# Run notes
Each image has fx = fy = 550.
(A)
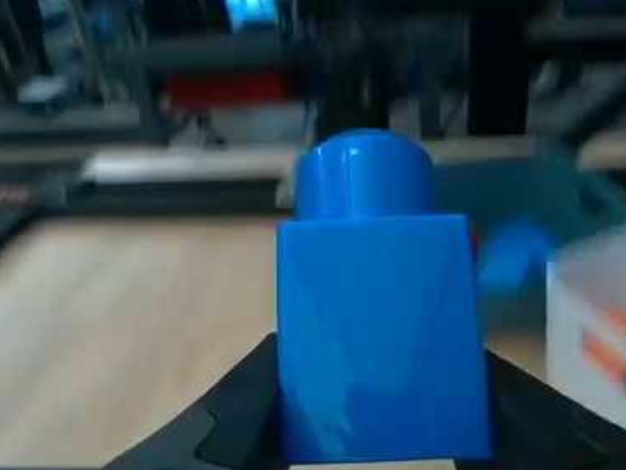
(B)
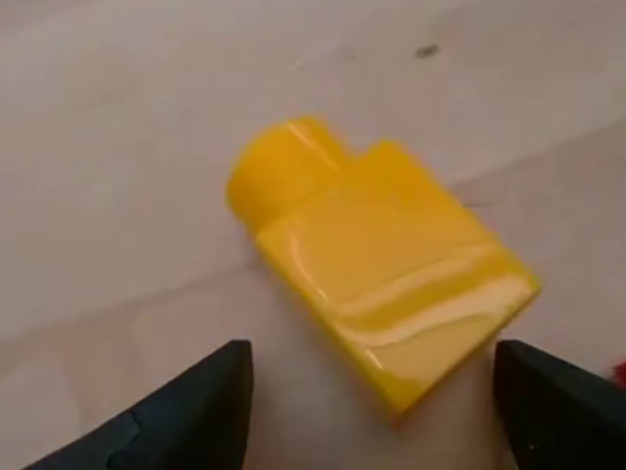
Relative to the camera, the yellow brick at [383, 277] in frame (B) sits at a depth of 8.6 cm.
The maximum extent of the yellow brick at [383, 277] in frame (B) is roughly 5.3 cm.
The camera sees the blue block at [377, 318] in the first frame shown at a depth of 8.5 cm.
